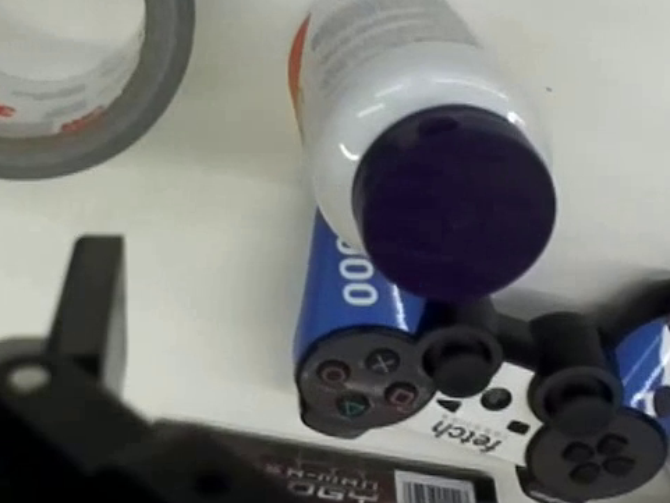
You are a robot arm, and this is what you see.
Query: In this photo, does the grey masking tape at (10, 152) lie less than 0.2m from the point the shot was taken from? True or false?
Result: False
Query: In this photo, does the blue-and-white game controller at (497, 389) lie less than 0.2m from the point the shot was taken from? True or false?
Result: False
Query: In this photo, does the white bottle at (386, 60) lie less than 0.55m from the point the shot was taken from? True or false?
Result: True
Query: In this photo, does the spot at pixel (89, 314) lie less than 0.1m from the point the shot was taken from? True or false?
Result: False
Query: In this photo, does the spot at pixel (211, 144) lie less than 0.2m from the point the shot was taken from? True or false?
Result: False
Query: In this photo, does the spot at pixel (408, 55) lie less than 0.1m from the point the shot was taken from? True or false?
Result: False
